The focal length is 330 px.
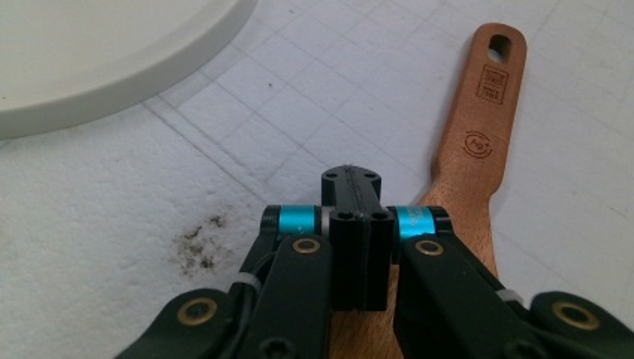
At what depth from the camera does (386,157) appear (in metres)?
0.125

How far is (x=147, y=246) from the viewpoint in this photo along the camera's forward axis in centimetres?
10.3

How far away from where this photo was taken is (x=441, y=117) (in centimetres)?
13.7

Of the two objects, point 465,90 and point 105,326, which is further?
point 465,90

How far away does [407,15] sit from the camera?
6.44 inches

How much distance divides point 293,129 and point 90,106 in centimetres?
7.4

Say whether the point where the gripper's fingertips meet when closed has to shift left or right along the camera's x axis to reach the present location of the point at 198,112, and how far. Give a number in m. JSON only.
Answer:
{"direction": "left", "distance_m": 0.056}

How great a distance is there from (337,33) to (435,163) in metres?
0.078

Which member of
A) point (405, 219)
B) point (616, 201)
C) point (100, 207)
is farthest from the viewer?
point (616, 201)

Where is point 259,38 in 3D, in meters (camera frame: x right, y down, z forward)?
(-0.026, -0.064, 0.147)

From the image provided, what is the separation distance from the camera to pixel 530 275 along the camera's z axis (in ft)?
0.362

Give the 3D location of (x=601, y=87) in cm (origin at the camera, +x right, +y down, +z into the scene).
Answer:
(13.6, -4.4, 15.4)

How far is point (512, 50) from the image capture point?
0.150 m

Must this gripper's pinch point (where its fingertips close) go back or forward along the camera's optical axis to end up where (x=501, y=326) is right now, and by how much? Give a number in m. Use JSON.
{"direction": "back", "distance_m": 0.068}

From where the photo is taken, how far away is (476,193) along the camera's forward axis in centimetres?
11.7

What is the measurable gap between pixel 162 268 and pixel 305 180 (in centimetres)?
5.5

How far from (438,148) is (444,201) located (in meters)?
0.028

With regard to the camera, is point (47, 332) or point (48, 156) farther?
point (48, 156)

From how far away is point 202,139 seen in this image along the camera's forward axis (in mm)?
121

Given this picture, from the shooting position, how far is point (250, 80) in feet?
0.446

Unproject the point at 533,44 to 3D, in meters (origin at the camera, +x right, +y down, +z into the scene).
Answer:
(0.110, -0.069, 0.164)

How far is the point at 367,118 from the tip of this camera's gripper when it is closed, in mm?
39

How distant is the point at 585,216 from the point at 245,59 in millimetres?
150

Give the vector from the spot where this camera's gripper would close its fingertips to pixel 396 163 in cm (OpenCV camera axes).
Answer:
(2.1, -1.3, 1.1)

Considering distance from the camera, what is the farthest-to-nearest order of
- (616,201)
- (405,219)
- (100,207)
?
(616,201)
(100,207)
(405,219)

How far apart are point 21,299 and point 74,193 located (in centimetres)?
3.4
